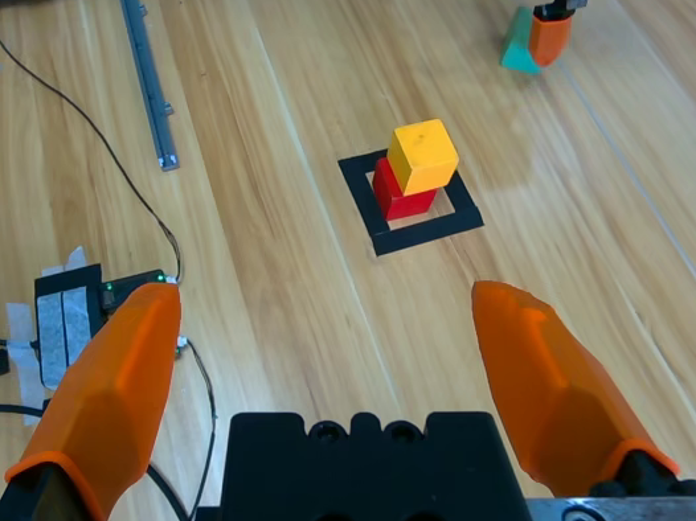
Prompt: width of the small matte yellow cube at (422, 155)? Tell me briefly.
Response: Roughly 4.9 cm.

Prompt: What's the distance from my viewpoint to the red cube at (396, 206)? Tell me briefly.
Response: It's roughly 43.8 cm from the lens.

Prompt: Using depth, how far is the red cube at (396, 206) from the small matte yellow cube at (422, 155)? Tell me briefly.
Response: Straight line: 5.9 cm.

